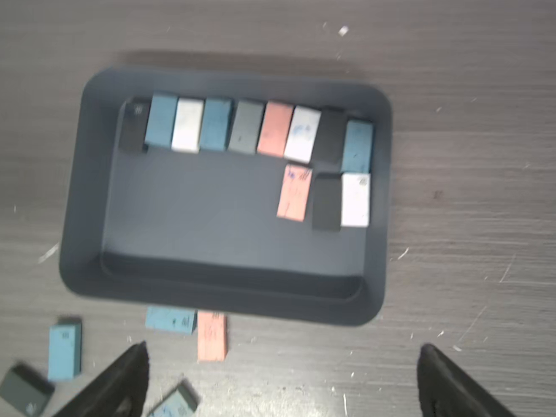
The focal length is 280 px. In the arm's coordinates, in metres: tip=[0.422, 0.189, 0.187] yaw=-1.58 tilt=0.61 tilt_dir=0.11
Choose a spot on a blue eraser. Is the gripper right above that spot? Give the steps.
Blue eraser: at (356, 157)
Spot straight below the gripper: (305, 281)
Error right in the image ≈ 0.047 m
Error up in the image ≈ 0.105 m
Image right, in the arm's axes = (cos(yaw), sin(yaw)) = (cos(-1.58), sin(-1.58)) = (-0.009, -1.000)
Image up, in the arm's axes = (-sin(yaw), cos(yaw)) = (1.000, -0.009)
Move = error right × image right + error up × image up = 0.047 × (-0.009, -1.000) + 0.105 × (1.000, -0.009) = (0.105, -0.048) m
Target = tip + move = (0.422, 0.189) + (0.105, -0.048) = (0.527, 0.141) m
Length of the move = √(0.105² + (-0.048)²) = 0.115 m
Lined up (within 0.02 m)? 0.115 ≥ 0.02, so no
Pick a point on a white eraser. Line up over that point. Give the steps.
White eraser: at (306, 117)
Spot straight below the gripper: (305, 281)
Error right in the image ≈ 0.000 m
Error up in the image ≈ 0.141 m
Image right, in the arm's axes = (cos(yaw), sin(yaw)) = (cos(-1.58), sin(-1.58)) = (-0.009, -1.000)
Image up, in the arm's axes = (-sin(yaw), cos(yaw)) = (1.000, -0.009)
Move = error right × image right + error up × image up = 0.000 × (-0.009, -1.000) + 0.141 × (1.000, -0.009) = (0.141, -0.001) m
Target = tip + move = (0.422, 0.189) + (0.141, -0.001) = (0.563, 0.188) m
Length of the move = √(0.141² + (-0.001)²) = 0.141 m
Lined up before the move (within 0.02 m)? 0.141 ≥ 0.02, so no
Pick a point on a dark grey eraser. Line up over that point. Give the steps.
Dark grey eraser: at (24, 389)
Spot straight below the gripper: (305, 281)
Error right in the image ≈ -0.258 m
Error up in the image ≈ -0.096 m
Image right, in the arm's axes = (cos(yaw), sin(yaw)) = (cos(-1.58), sin(-1.58)) = (-0.009, -1.000)
Image up, in the arm's axes = (-sin(yaw), cos(yaw)) = (1.000, -0.009)
Move = error right × image right + error up × image up = -0.258 × (-0.009, -1.000) + (-0.096) × (1.000, -0.009) = (-0.094, 0.259) m
Target = tip + move = (0.422, 0.189) + (-0.094, 0.259) = (0.328, 0.448) m
Length of the move = √((-0.094)² + 0.259²) = 0.276 m
Lined up before the move (within 0.02 m)? 0.276 ≥ 0.02, so no
